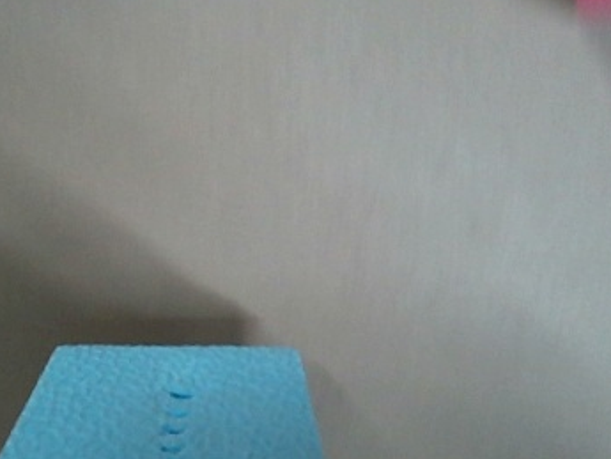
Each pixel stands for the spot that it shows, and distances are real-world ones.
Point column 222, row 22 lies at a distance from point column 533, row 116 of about 8.3 centimeters.
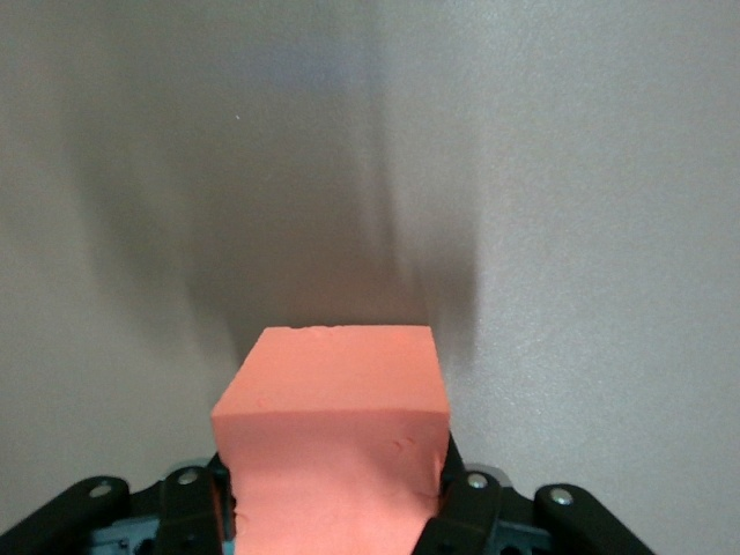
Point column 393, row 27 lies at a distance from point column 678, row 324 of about 14.4 centimeters.
